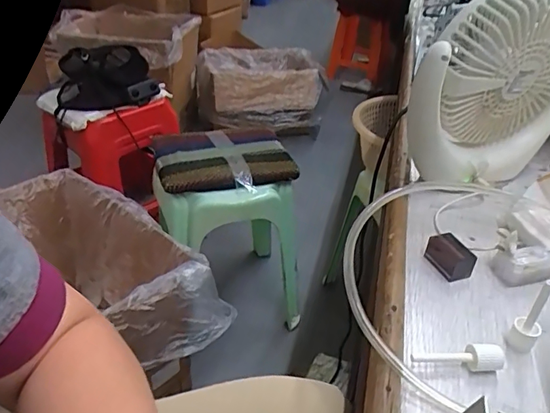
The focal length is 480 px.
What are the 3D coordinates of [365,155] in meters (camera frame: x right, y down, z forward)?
(0.212, -0.120, 1.126)

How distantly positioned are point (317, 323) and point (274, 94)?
3.500 feet

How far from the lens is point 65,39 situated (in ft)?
6.035

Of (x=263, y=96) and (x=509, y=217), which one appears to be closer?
(x=509, y=217)

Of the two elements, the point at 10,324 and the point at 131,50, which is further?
the point at 131,50

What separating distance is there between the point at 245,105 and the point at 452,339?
5.871 feet

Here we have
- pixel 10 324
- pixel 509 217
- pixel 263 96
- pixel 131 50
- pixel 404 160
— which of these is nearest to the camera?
pixel 10 324

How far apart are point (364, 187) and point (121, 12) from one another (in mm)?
1605

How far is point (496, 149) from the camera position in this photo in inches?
21.55

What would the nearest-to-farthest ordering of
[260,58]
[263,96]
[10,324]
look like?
1. [10,324]
2. [263,96]
3. [260,58]

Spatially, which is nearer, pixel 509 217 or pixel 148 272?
pixel 509 217

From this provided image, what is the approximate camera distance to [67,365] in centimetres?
26.6

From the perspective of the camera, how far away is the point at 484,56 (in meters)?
0.460

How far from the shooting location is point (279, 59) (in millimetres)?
2225

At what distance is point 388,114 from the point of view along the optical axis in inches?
47.24

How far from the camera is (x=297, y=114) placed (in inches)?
85.09

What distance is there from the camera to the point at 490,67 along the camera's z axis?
468 millimetres

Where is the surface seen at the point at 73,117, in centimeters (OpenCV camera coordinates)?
(-53.0, -23.4, 125.7)

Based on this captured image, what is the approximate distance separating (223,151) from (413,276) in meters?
0.780

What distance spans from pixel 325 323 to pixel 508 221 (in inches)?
39.15

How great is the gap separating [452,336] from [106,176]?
1105 mm

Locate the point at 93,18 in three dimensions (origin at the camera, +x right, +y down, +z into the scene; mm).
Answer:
(-836, -864, 2199)

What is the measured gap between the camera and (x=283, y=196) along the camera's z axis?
1.097 m
